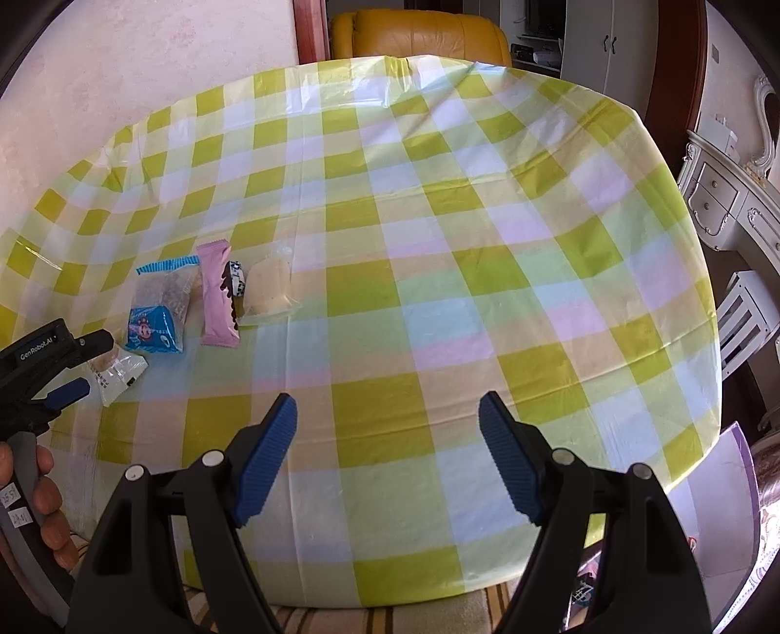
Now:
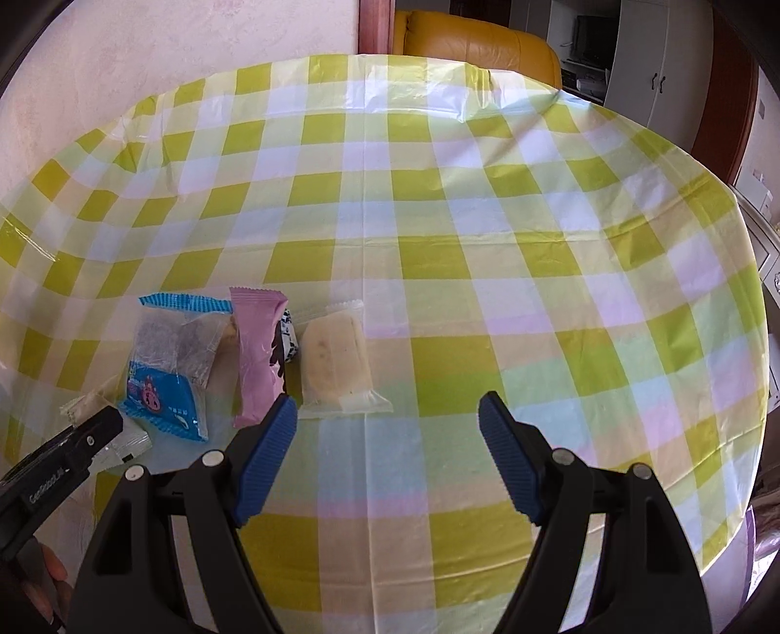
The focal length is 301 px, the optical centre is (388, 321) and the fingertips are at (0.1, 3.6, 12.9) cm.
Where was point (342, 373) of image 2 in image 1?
[269, 288]
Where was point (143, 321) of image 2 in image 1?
[138, 285]
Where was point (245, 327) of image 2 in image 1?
[205, 269]
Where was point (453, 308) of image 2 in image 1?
[362, 245]
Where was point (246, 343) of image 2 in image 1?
[206, 278]
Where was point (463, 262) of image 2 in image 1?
[375, 213]
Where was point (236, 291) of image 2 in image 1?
[200, 248]
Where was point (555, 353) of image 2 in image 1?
[450, 266]
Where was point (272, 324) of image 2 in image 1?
[222, 261]
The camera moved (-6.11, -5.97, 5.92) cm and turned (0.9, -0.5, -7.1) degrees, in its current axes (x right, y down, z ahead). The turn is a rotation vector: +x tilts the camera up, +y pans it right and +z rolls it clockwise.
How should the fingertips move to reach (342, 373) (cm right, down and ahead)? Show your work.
In image 1: (269, 288)
Lens distortion: small
Corrected for the turn = (269, 288) rotated by (-0.9, 0.5, 7.1) degrees = (277, 279)
Disparity in y = 279 - 373 = -94 px
Pixels from centre = 279 - 321 = -42 px
Depth = (focal length · move down - pixels from centre · move ahead) / disparity = (301 · (-5.97) - (-42) · 5.92) / (-94) = (-1796.97 - (-248.64)) / (-94) = -1548.33 / (-94) = 16.5 cm
Right of the camera = (x - centre x) · depth / focal length = (342 - 388) · 16.5 / 301 = -2.5 cm
Down from the camera = (y - centre y) · depth / focal length = (373 - 321) · 16.5 / 301 = 2.9 cm
Offset = (right, down, depth) - fingertips = (-2.5, 2.9, 16.5) - (0.1, 3.6, 12.9) = (-2.6, -0.7, 3.6) cm
Is that point where the fingertips would close? no
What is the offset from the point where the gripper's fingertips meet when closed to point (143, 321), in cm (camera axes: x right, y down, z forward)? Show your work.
In image 1: (138, 285)
Lens distortion: too large to triangulate
Depth by eye ≈ 14.7 cm
Right of the camera ≈ -15.9 cm
Down from the camera ≈ 0.0 cm
Offset = (right, down, depth) - fingertips = (-15.9, 0.0, 14.7) - (0.1, 3.6, 12.9) = (-16.0, -3.6, 1.8) cm
Is that point where the fingertips would close? no
